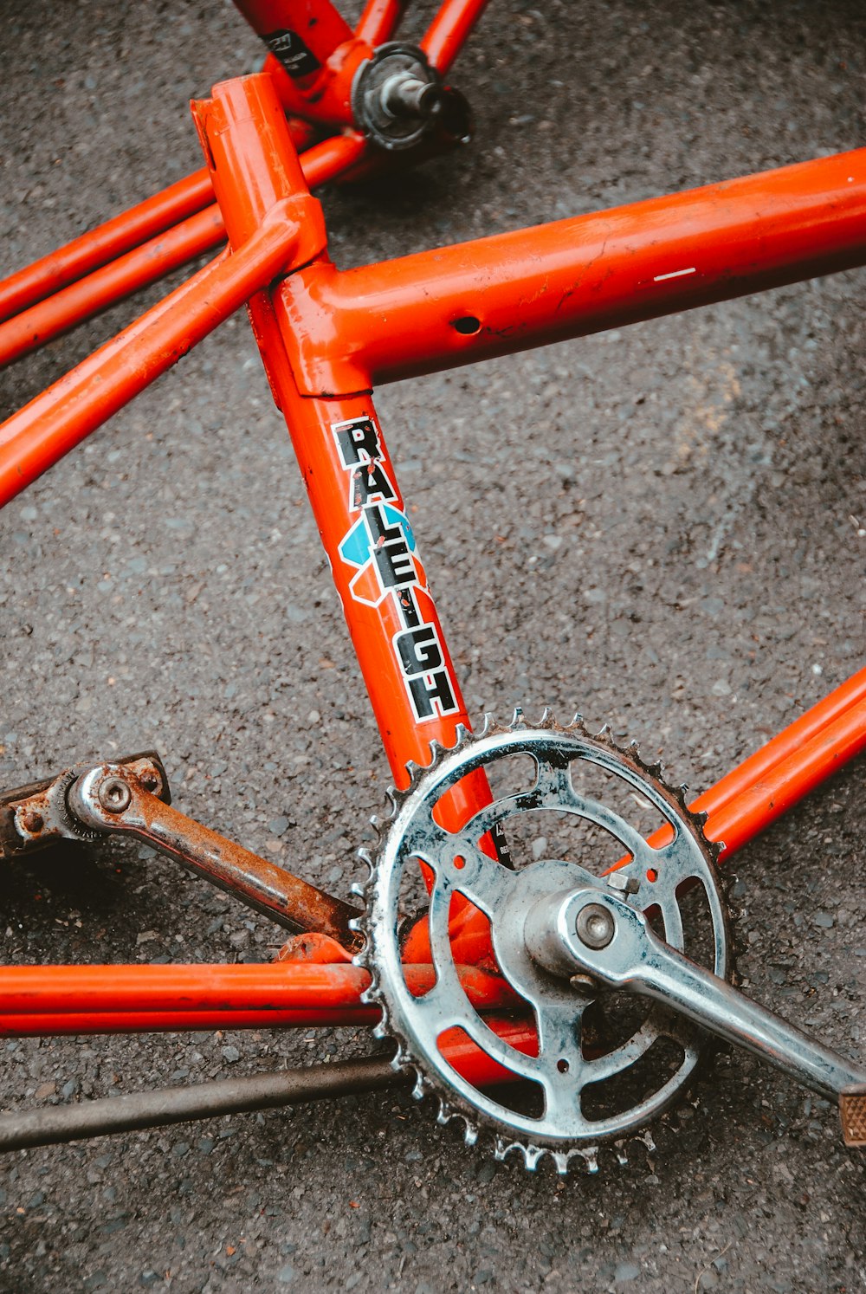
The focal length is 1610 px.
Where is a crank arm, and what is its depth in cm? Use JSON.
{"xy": [183, 843], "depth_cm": 67.7}
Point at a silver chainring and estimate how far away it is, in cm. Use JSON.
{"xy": [507, 909], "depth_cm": 63.5}
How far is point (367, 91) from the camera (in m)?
0.849
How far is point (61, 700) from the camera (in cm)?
82.9
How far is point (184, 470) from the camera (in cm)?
88.9
